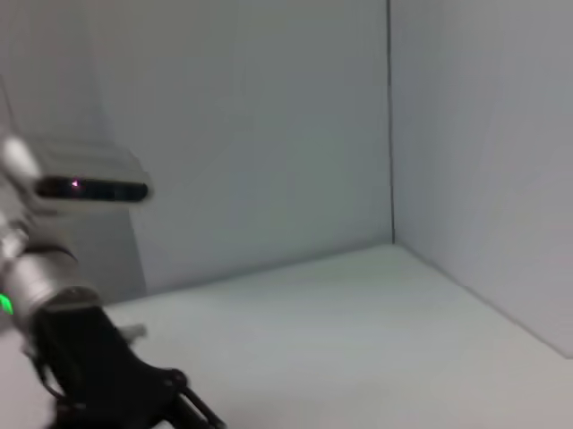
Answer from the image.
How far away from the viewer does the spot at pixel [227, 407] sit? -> 51.5 centimetres.
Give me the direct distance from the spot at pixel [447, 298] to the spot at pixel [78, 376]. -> 45.9 centimetres.
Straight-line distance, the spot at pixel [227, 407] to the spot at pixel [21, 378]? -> 24.2 centimetres.
